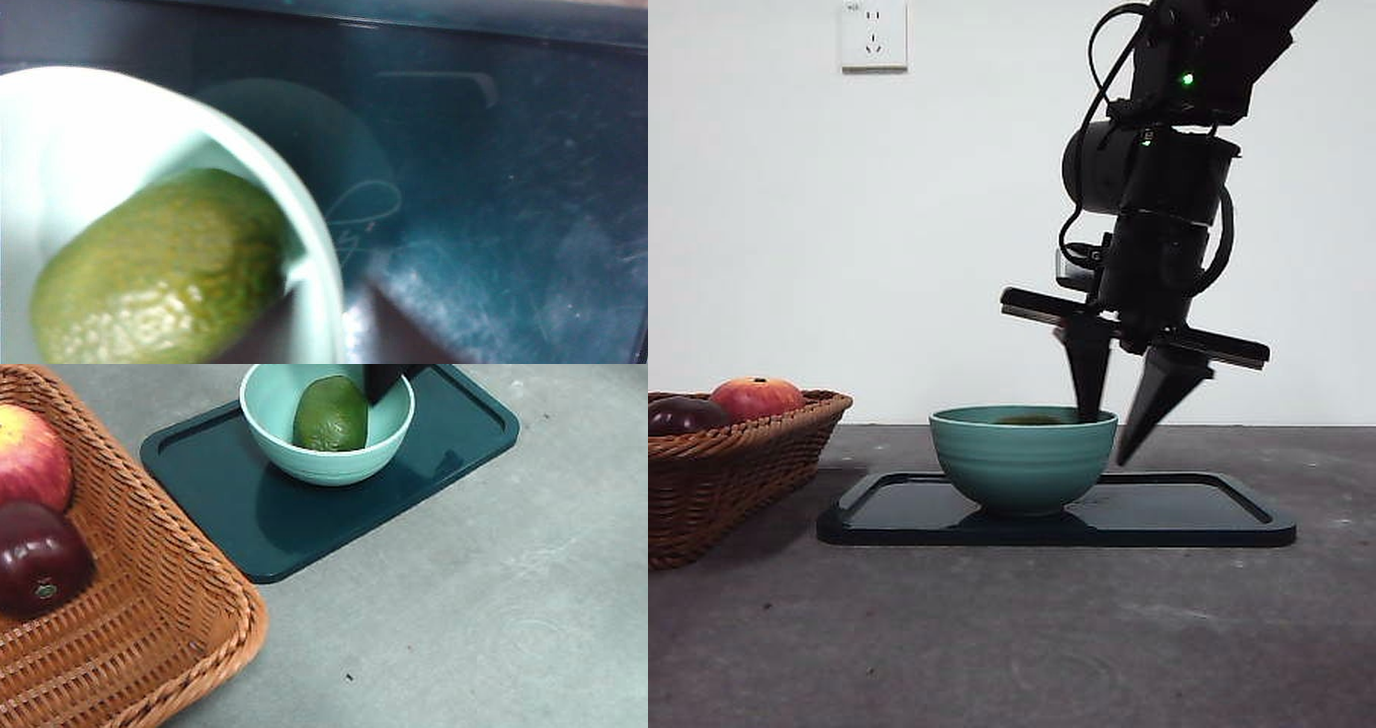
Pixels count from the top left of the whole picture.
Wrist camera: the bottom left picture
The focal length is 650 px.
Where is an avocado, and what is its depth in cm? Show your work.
Location: (332, 413)
Edge pixels: (296, 413), (367, 413)
Apparent span = 367 - 296 = 71 px
Real span ≈ 5.1 cm
Depth = focal length * real span / apparent span = 650 * 5.1 / 71 = 46.7 cm
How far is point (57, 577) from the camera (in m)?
0.367
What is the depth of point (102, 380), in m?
0.527
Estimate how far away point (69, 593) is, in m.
0.383
